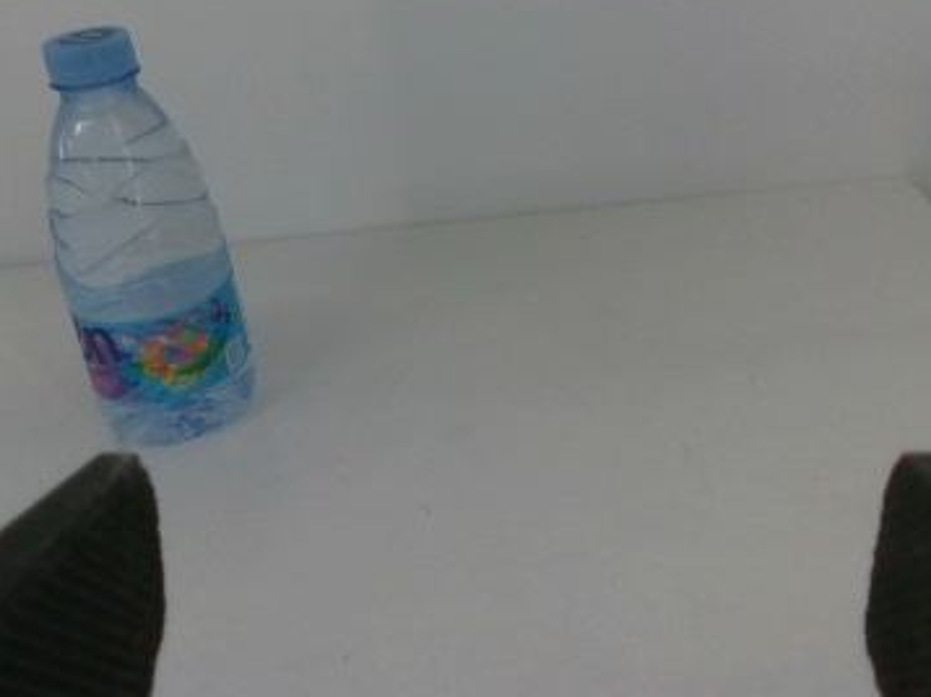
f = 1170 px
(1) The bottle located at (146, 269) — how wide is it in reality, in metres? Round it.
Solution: 0.06
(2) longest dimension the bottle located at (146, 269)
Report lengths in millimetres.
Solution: 165
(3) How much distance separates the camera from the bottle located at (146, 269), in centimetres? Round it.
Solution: 45
